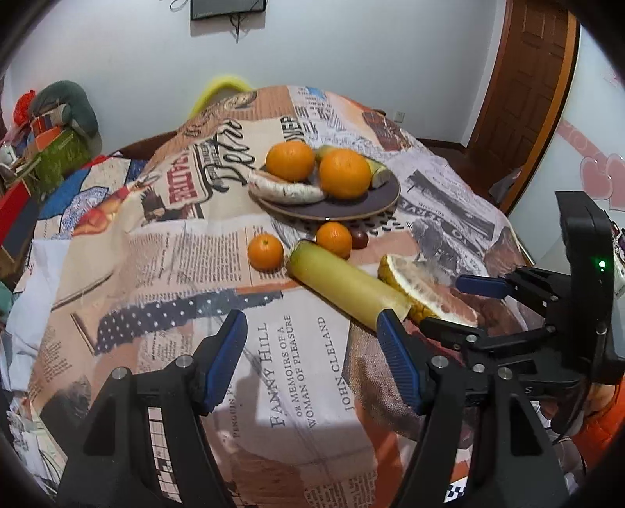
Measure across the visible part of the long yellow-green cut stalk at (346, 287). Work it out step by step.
Actual size ~ 3.5 cm
Opposite edges: (336, 306), (358, 268)
Apparent size = sqrt((358 - 336)**2 + (306 - 268)**2) = 44 px
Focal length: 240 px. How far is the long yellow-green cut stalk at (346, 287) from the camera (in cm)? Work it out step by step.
Depth = focal length * actual size / apparent size = 240 * 3.5 / 44 = 19.1 cm
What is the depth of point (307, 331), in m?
0.180
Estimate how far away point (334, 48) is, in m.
1.058
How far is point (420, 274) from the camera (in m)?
0.210
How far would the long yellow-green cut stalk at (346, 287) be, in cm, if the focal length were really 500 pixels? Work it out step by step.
Depth = focal length * actual size / apparent size = 500 * 3.5 / 44 = 39.8 cm
